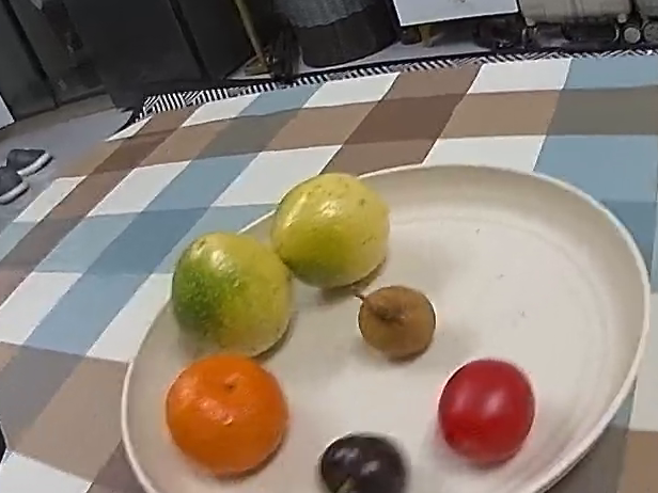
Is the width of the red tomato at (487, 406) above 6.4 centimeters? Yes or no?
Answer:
no
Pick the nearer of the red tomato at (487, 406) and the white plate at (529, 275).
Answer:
red tomato
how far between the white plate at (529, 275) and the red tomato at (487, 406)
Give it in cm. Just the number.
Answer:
8.8
